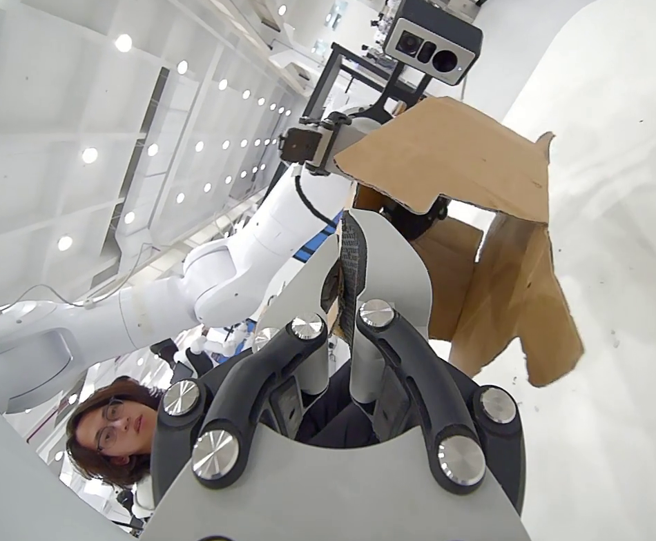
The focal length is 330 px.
The point at (184, 459) vs the point at (19, 232), which is nearer the lens?
The point at (184, 459)
If I'm looking through this camera, how far away is the point at (320, 38)? No need to be exact.
16 ft
What's the z-distance of the point at (641, 25) from the camera? No need to be exact.
1 ft
Checking: how far is the point at (77, 148) from my camera right now? No need to be exact.
12 ft
Guess how far the point at (36, 7) is from the lens. No need to be exact.
8 ft
What's the 3D distance the point at (643, 328) to the point at (77, 148)? No need to be exact.
15 ft
1.1 ft — is the point at (643, 328) closer than that to the camera? Answer yes or no.
Yes
